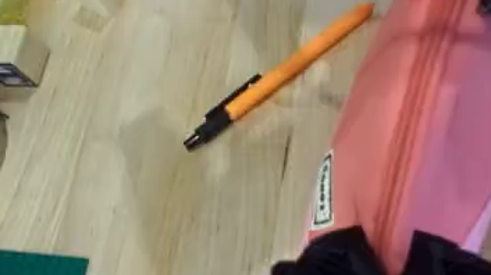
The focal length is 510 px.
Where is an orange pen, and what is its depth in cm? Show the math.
Position in the image: (263, 85)
Edges: (185, 144), (371, 3)
Size in pixels = sqrt((371 - 185)**2 + (144 - 3)**2) = 233 px
Real size ~ 14.3 cm
Depth = focal length * real size / size in pixels = 510 * 14.3 / 233 = 31.3 cm
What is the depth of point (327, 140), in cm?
29.5
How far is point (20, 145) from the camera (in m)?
0.343
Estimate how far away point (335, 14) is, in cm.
32.2
